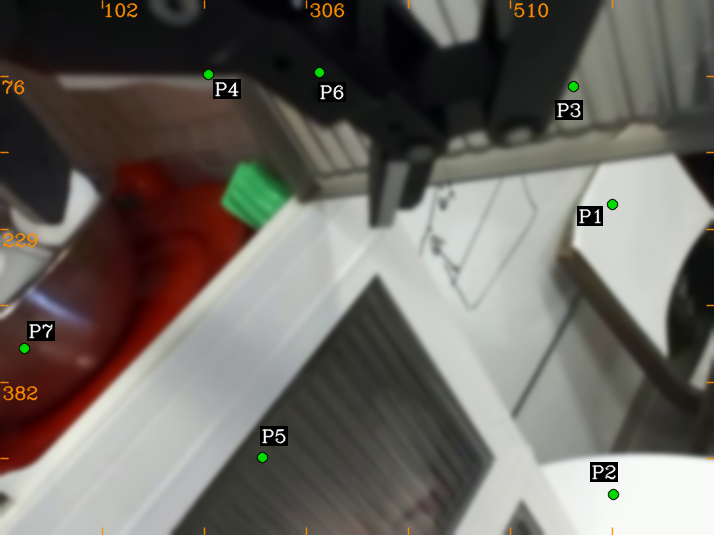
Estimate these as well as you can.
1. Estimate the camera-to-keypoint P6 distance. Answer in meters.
About 0.086 m.
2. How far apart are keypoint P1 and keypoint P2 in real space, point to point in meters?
I get 0.647 m.
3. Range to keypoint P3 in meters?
0.193 m, roughly.
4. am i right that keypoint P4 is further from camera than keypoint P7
No.
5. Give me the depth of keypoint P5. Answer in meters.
About 0.285 m from the camera.
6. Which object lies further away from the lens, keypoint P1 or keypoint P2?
It would be keypoint P1.
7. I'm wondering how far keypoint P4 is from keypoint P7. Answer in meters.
Straight line: 0.240 m.
